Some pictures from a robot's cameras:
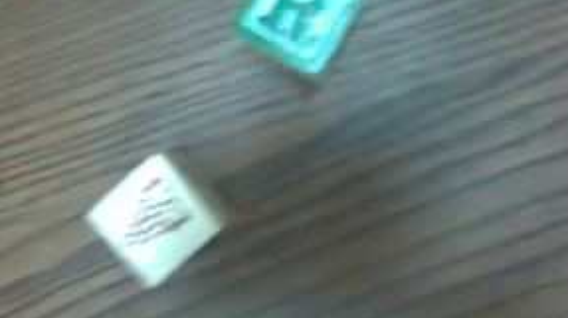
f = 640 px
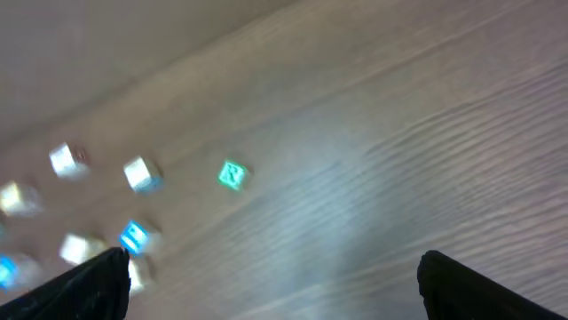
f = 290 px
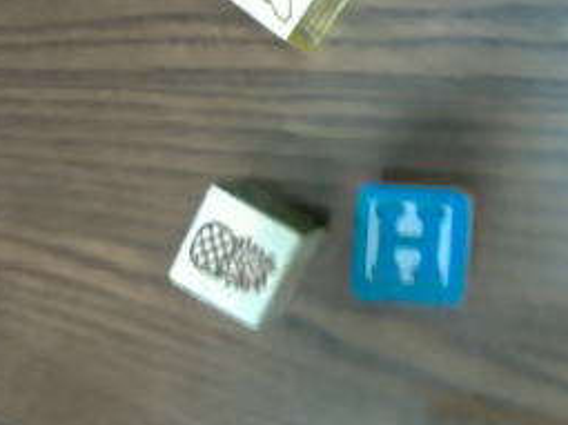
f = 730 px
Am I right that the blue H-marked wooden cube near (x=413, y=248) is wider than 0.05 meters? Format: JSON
{"answer": false}
